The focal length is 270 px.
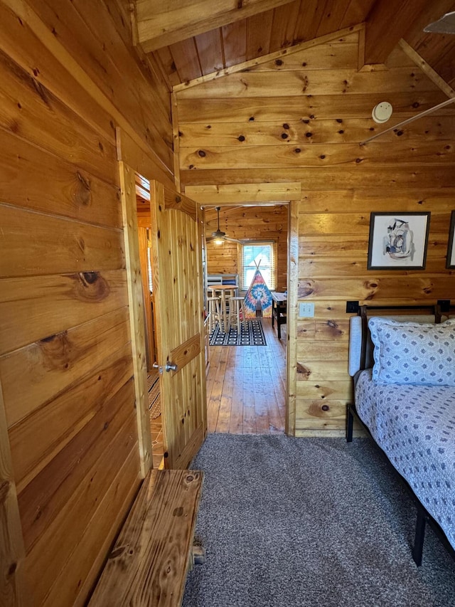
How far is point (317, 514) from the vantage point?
1688 millimetres

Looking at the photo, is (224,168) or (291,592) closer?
(291,592)

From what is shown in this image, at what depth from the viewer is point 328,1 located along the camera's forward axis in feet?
5.62

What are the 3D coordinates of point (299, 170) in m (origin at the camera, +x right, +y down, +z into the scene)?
(0.57, -1.06, 2.14)

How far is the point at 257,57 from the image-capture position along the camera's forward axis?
6.62ft

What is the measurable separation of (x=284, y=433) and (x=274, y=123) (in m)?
2.62

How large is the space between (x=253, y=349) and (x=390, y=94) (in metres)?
3.83

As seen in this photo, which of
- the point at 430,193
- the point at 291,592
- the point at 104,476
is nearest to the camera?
the point at 104,476

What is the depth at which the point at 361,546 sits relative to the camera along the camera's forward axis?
1.49 meters

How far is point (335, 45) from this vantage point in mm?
2012

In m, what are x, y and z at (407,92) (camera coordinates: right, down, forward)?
(1.36, -1.59, 2.04)

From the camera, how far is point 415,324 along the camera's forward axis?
201cm

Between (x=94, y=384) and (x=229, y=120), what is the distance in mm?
2127

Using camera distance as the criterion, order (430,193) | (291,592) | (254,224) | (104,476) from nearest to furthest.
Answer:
(104,476) < (291,592) < (430,193) < (254,224)

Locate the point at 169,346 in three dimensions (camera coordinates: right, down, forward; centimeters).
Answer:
(-36, 27, 168)

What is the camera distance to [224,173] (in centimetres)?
217

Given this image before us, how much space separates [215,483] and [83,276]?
1749 mm

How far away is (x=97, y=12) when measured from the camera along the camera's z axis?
1.07 meters

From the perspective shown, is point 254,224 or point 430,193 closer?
point 430,193

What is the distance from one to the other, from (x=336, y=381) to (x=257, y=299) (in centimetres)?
470

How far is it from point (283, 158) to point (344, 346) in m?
1.64

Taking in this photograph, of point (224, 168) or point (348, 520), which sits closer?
point (348, 520)

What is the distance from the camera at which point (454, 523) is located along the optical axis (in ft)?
3.74
